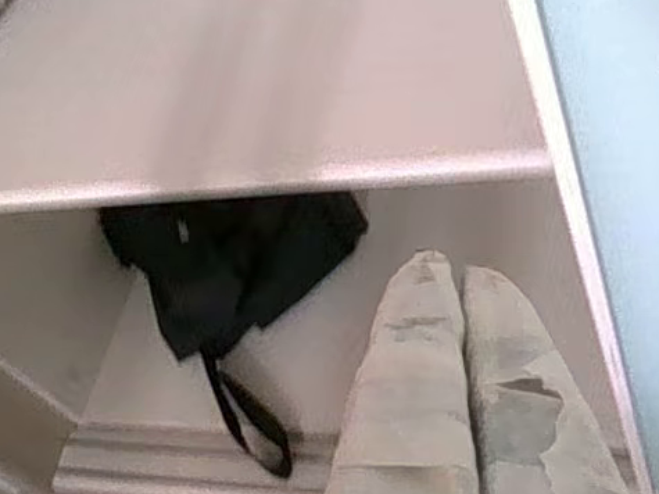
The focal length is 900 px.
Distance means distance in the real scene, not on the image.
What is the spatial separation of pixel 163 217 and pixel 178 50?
434 millimetres

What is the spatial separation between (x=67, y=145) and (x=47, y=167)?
26 millimetres

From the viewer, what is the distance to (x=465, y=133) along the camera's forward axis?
2.065ft

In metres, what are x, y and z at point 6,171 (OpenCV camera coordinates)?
(-0.279, -0.064, 0.795)

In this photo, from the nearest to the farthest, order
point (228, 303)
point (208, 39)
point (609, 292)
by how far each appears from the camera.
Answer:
point (609, 292), point (208, 39), point (228, 303)

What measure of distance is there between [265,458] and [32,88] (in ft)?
1.61

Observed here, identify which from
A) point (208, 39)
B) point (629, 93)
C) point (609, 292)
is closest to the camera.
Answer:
point (629, 93)

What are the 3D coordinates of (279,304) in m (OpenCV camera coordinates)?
(-0.063, 0.075, 1.138)

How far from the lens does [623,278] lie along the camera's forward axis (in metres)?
0.58

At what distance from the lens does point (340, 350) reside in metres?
1.12

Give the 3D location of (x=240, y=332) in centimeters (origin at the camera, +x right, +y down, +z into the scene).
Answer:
(-11.2, 11.0, 113.6)

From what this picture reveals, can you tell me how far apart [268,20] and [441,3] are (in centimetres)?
15.7

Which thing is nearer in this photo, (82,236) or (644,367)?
(644,367)

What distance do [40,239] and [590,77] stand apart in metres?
0.86

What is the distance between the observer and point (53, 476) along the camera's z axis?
45.84 inches

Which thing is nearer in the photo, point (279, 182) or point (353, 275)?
point (279, 182)

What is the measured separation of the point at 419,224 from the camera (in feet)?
3.94

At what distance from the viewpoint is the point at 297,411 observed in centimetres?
110.0

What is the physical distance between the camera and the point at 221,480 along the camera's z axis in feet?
3.56

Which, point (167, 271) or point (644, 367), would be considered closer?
point (644, 367)

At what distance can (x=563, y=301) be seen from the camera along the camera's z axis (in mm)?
1042

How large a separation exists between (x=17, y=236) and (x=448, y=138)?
676 millimetres

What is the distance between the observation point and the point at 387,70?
0.70 meters
